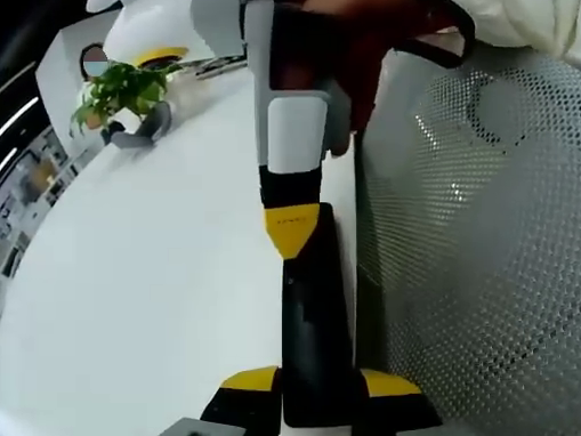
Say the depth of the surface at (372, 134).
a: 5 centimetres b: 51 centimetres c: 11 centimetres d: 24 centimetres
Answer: d
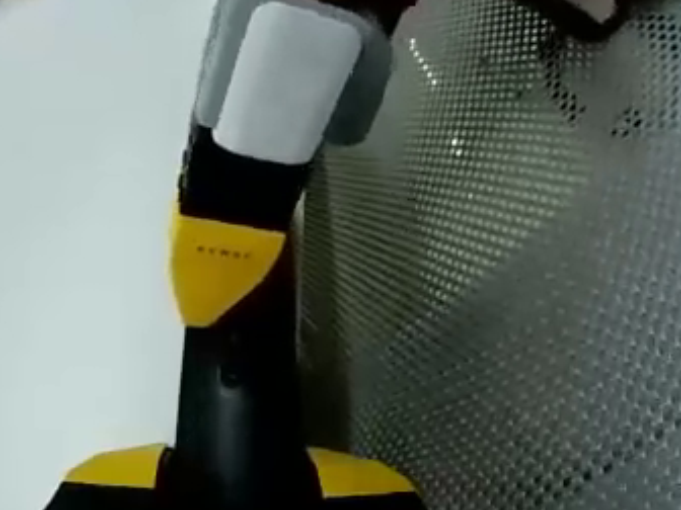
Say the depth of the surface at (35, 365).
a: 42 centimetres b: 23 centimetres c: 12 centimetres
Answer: c
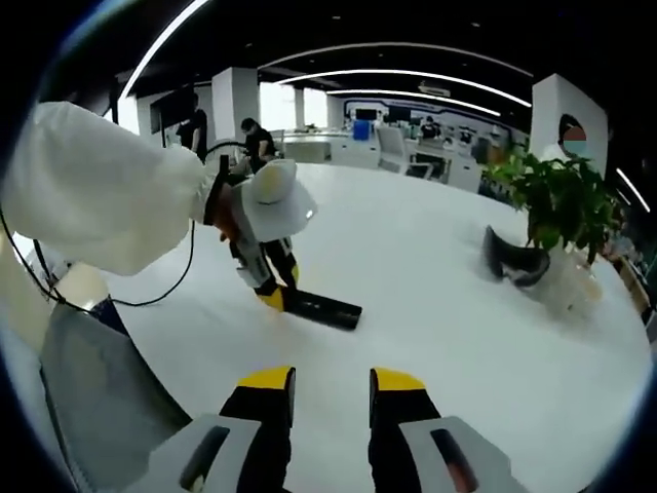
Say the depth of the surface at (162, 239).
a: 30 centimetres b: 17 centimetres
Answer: b
